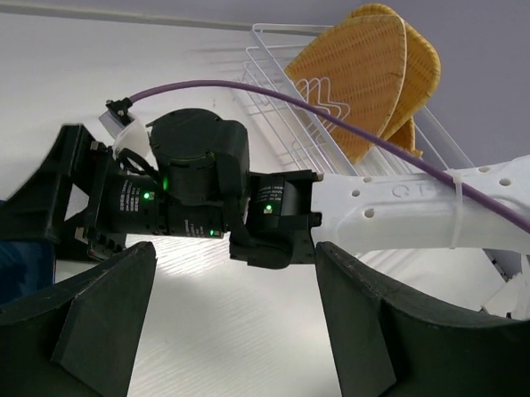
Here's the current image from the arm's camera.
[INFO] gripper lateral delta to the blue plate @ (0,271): Left by 22 centimetres
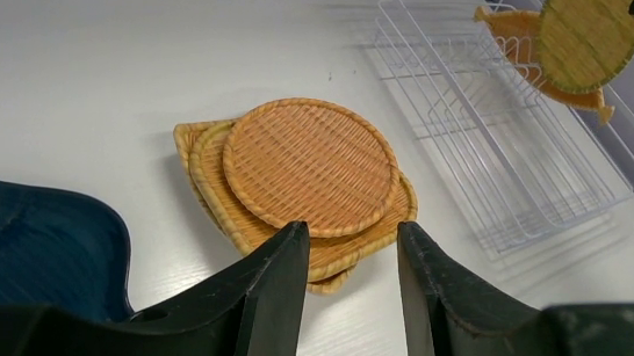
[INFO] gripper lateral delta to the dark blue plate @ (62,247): Left by 24 centimetres
